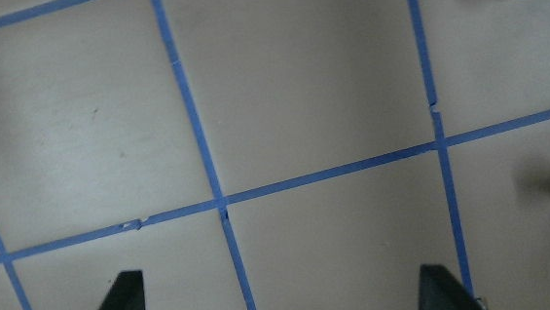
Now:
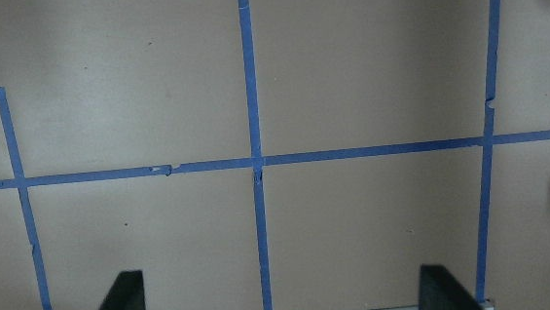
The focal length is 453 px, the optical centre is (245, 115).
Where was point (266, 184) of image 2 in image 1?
[233, 222]
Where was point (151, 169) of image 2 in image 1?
[122, 225]
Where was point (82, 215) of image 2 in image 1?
[67, 280]
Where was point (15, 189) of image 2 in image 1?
[0, 265]
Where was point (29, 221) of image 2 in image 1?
[20, 293]
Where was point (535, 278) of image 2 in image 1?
[522, 270]
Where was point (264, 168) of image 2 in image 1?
[228, 207]
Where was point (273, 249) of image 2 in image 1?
[253, 282]
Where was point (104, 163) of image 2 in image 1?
[77, 228]
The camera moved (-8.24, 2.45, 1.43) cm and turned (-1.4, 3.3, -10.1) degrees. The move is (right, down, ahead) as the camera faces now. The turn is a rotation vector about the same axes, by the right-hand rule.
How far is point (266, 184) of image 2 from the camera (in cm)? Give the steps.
In image 1: (233, 222)
Lens distortion: small
Corrected for the turn = (233, 222) rotated by (1.4, -3.3, 10.1) degrees = (189, 205)
Parallax in x = 189 - 266 = -77 px
Pixels from centre = 189 - 245 = -56 px
Depth = (focal length × move right - pixels from centre × move ahead) / parallax = (453 × (-8.24) - (-56) × 1.43) / (-77) = (-3732.72 - (-80.08)) / (-77) = -3652.64 / (-77) = 47.4 cm
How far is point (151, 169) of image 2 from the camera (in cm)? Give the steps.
In image 1: (122, 225)
Lens distortion: small
Corrected for the turn = (122, 225) rotated by (1.4, -3.3, 10.1) degrees = (78, 189)
Parallax in x = 78 - 151 = -73 px
Pixels from centre = 78 - 245 = -167 px
Depth = (focal length × move right - pixels from centre × move ahead) / parallax = (453 × (-8.24) - (-167) × 1.43) / (-73) = (-3732.72 - (-238.81)) / (-73) = -3493.91 / (-73) = 47.9 cm
